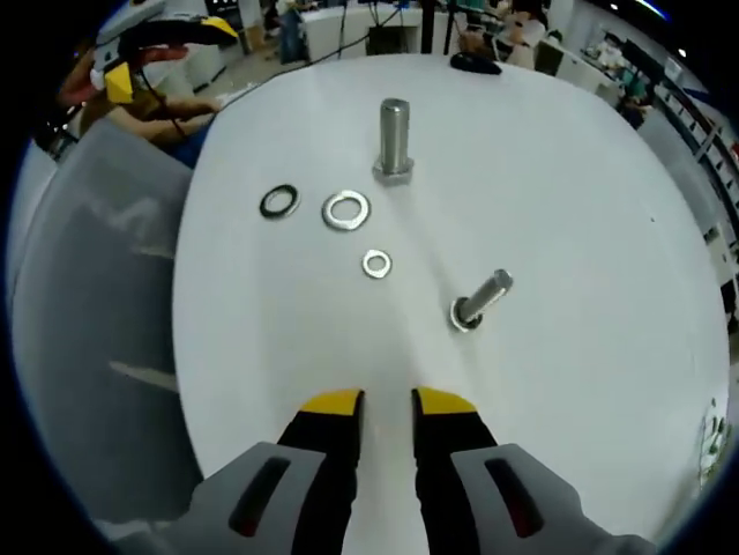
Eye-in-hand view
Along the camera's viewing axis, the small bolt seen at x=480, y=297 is 0.10 meters out.
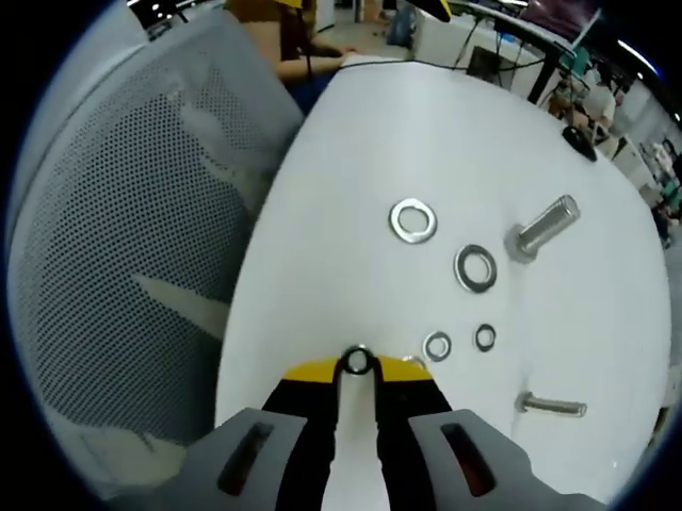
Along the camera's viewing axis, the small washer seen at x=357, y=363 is 0.12 meters out.
